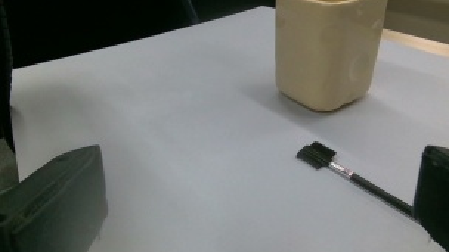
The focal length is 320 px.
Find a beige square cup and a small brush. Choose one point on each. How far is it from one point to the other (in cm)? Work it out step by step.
Beige square cup: pixel (328, 9), depth ≈ 26.1 cm
Small brush: pixel (316, 154), depth ≈ 27.0 cm
Gap in the image plane ≈ 11.9 cm
Depth gap = 27.0 − 26.1 = 0.9 cm
Total distance = √(gap in the image plane² + depth gap²) = √(11.9² + 0.9²) = 11.9 cm
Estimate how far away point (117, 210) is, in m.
0.24
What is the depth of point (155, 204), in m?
0.24
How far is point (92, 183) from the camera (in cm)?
7.0
